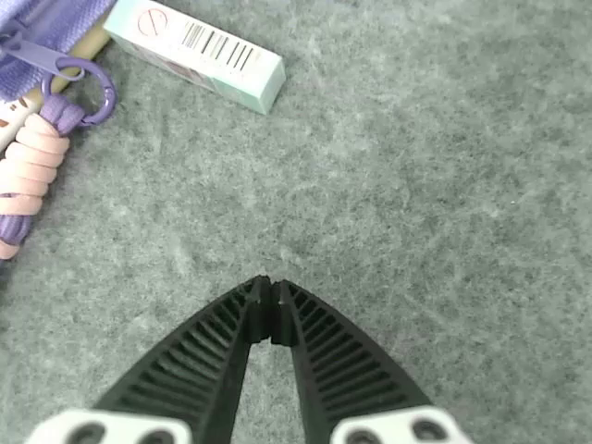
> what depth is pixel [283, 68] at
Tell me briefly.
139 mm from the camera.
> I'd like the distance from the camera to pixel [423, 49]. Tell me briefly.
Roughly 140 mm from the viewpoint.
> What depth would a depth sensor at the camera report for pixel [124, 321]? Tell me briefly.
It's about 142 mm away.
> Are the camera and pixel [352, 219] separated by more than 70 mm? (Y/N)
Y
